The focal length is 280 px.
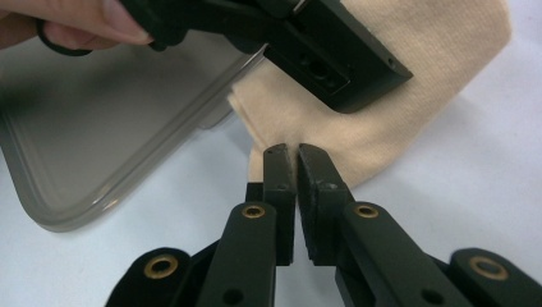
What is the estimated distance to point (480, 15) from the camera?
0.240 feet

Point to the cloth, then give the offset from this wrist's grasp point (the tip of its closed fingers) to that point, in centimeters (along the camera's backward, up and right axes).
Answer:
[436,96], offset (2.1, 2.7, 4.6)

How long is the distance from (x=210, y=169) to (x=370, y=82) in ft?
0.263

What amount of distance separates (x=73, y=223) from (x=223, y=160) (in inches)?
3.21

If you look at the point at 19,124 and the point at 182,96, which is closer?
the point at 182,96

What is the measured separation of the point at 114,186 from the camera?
5.47 inches

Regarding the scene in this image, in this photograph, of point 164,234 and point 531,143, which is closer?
point 531,143

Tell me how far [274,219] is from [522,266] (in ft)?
0.284

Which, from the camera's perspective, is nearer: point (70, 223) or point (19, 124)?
point (70, 223)

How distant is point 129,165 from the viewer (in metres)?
0.141

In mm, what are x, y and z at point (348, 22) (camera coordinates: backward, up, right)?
(-77, 37, 22)

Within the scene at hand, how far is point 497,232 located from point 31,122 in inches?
9.59

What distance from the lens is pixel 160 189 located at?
133mm

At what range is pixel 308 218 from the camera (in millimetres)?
77

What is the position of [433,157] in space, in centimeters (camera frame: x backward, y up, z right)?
(-10.7, -0.1, 6.4)

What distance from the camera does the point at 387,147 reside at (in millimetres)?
92

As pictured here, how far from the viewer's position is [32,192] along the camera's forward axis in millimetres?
150

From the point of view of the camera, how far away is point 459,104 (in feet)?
0.365
